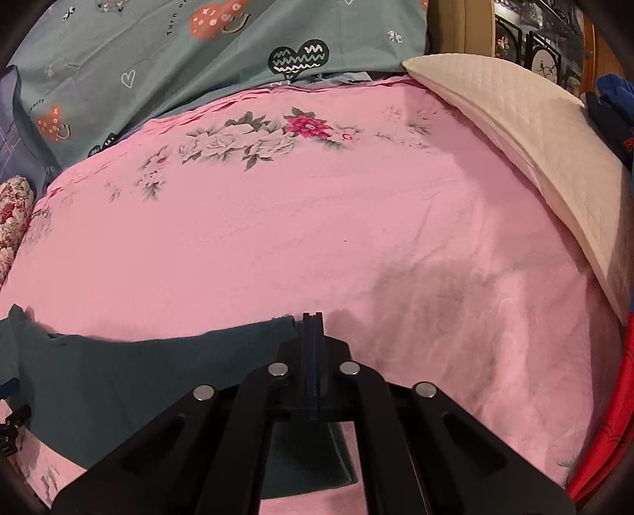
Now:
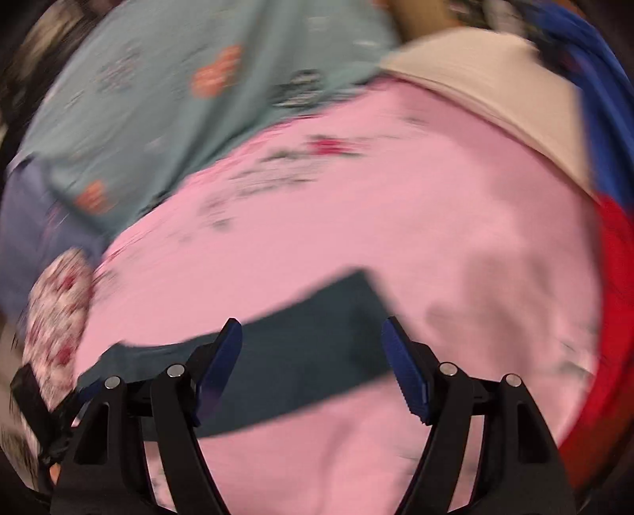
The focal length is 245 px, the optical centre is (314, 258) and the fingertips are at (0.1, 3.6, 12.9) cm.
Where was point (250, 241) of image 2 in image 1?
[175, 218]
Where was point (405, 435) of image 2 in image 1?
out of view
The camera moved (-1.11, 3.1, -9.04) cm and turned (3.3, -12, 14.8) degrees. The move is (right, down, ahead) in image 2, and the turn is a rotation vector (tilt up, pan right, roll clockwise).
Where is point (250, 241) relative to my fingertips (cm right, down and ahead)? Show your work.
Match in image 1: (175, 218)
Lens distortion: large, but it has little effect on this depth
Without the rotation = (175, 218) rotated by (-3.3, 12, -14.8) degrees = (233, 262)
Shift in y = 262 − 241 = 21 px
Pixels from centre = 262 − 258 = 4 px
Depth = (focal length × move down − pixels from centre × move ahead) ÷ shift = (245 × 3.1 − 4 × (-9.04)) ÷ 21 = (759.5 − (-36.16)) ÷ 21 = 795.66 ÷ 21 = 37.9 cm
Right of the camera ≈ -10.1 cm
Down from the camera ≈ -2.7 cm
Offset = (right, down, depth) − fingertips = (-10.1, -2.7, 37.9) − (0.1, 3.6, 12.9) = (-10.2, -6.3, 25.0) cm
If I closed now, would that point be between the fingertips? no
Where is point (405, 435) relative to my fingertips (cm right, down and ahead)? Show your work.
Match in image 1: out of view, so can't triangulate
Depth ≈ 13.7 cm
Right of the camera ≈ 6.8 cm
Down from the camera ≈ 13.2 cm
Offset = (right, down, depth) − fingertips = (6.8, 13.2, 13.7) − (0.1, 3.6, 12.9) = (6.7, 9.6, 0.8) cm
If I closed now, would that point be between the fingertips? no
